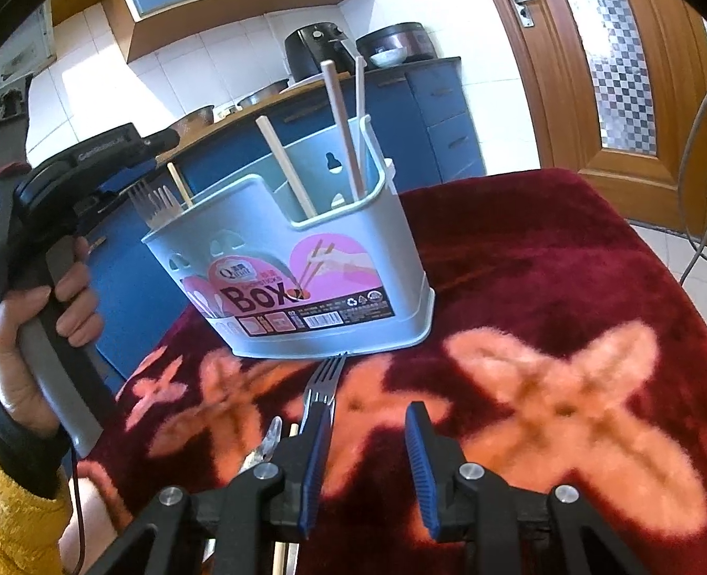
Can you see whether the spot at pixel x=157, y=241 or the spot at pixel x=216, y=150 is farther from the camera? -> The spot at pixel x=216, y=150.
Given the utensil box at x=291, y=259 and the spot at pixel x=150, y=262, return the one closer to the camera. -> The utensil box at x=291, y=259.
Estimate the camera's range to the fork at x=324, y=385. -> 19.9 cm.
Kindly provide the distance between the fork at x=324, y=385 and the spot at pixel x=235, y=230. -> 11.1 cm.
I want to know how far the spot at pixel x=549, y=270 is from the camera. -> 21.5 cm.
